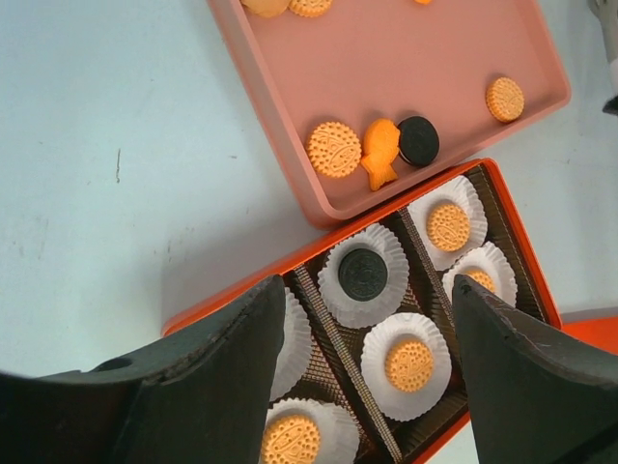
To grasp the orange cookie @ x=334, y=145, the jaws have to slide left.
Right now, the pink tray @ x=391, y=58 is 12.3 inches from the gripper tips.
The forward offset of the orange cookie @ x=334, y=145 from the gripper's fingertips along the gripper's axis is 7.9 inches.
